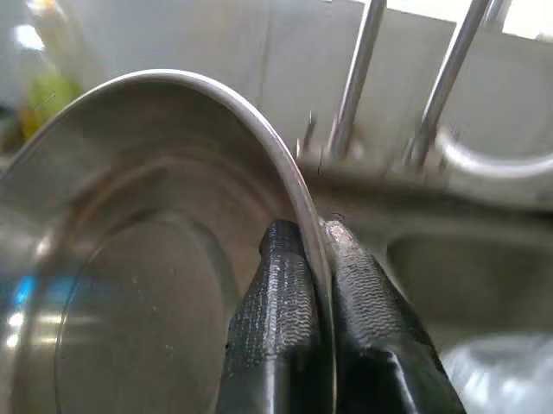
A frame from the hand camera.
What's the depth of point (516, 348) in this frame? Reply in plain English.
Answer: Point (516, 348) sits 22.8 centimetres from the camera.
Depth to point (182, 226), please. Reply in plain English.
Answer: Point (182, 226) sits 15.2 centimetres from the camera.
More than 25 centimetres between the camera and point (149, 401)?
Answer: no
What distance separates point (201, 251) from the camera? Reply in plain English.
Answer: Point (201, 251) lies at roughly 14.2 centimetres from the camera.
